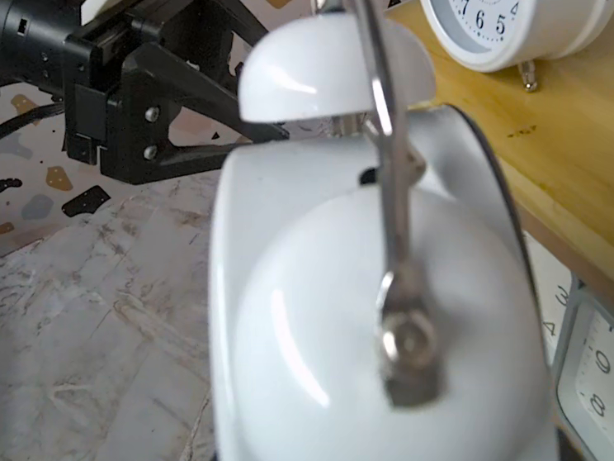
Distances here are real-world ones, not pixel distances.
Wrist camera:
### What is the distance between point (611,456) and point (66,65), measured point to point?
About 31.5 cm apart.

### What is the distance between point (102,49) and point (315,73), measured point to point?
About 20.5 cm apart.

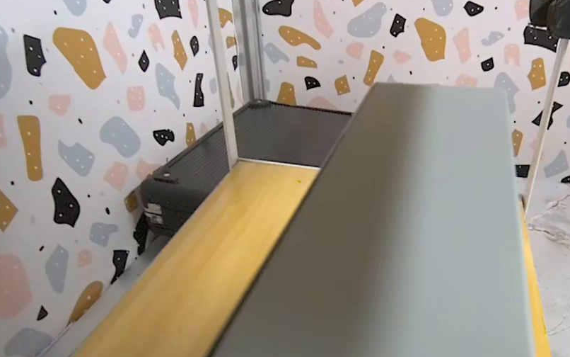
### What is the distance between point (452,298) and point (411,246), measured point to point?
About 1.4 cm apart.

### What is the distance between point (43,202) and point (469,183), measured point to point?
About 43.8 cm apart.

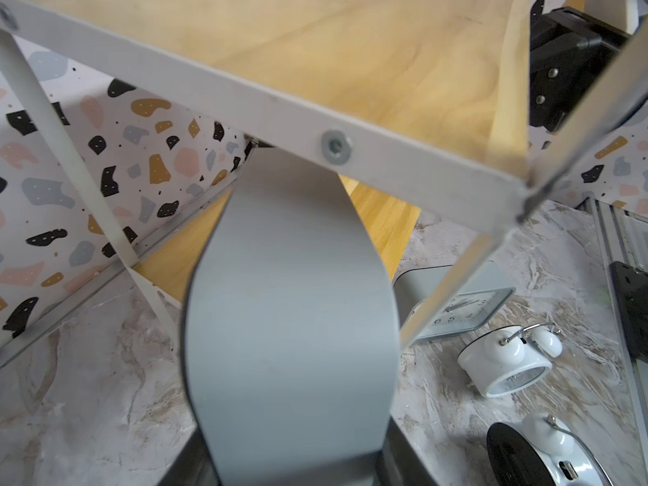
### What is the distance between point (576,312) and point (381,81), measured point to point?
About 59.0 cm apart.

### What is the distance between point (225,212) and point (561,283), measured point to point?
About 63.9 cm apart.

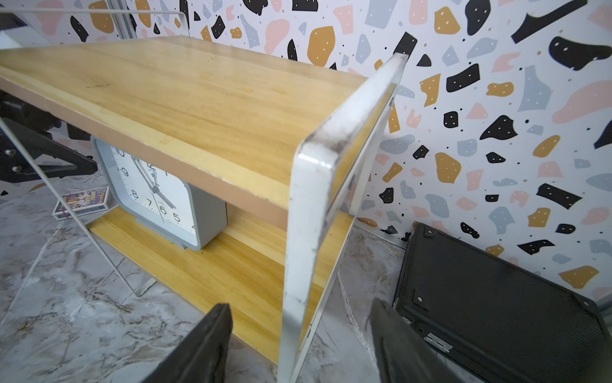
### What is the distance between point (273,355) and point (536,93), measured point to point?
About 45.8 cm apart.

### What is the distance between point (341,359) and point (86,299), measured point to point?
About 42.4 cm apart.

